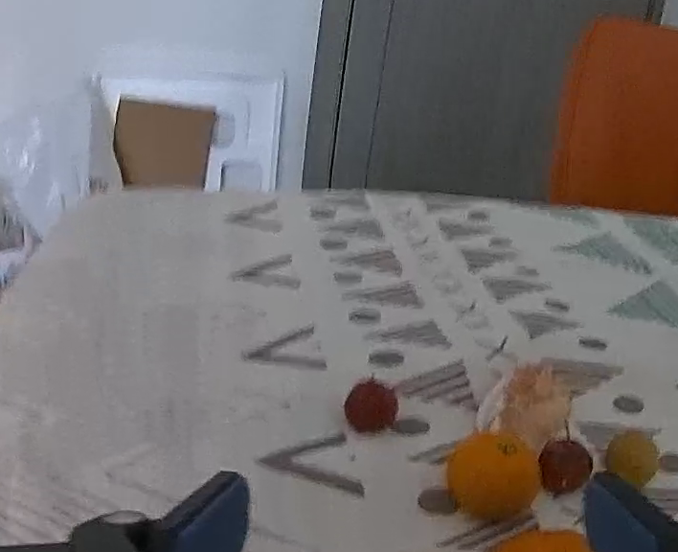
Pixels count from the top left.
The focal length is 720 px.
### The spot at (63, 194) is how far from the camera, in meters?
1.506 m

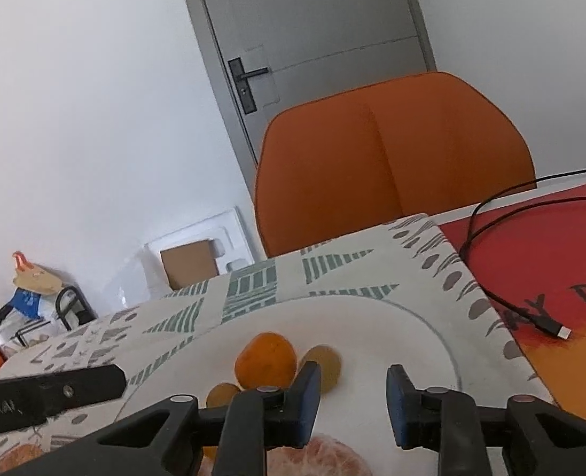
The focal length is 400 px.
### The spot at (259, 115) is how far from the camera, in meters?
1.548 m

